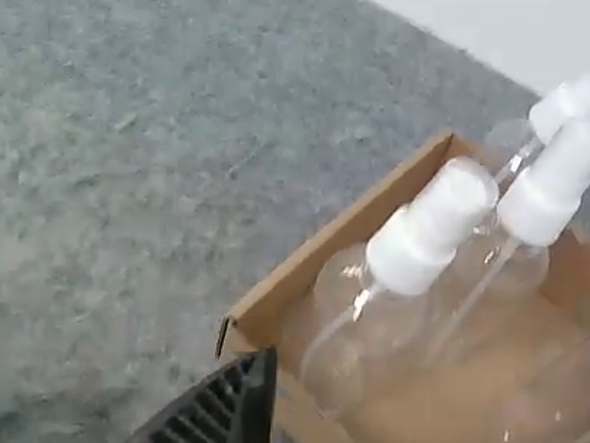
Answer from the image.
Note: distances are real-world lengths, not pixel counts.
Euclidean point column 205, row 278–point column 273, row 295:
0.070 m
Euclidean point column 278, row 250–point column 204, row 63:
0.149 m
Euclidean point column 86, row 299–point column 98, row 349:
0.027 m
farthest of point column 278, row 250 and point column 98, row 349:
Point column 278, row 250
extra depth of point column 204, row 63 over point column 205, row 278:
0.090 m
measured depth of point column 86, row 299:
0.334 m
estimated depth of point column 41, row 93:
0.400 m
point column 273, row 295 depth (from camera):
0.297 m
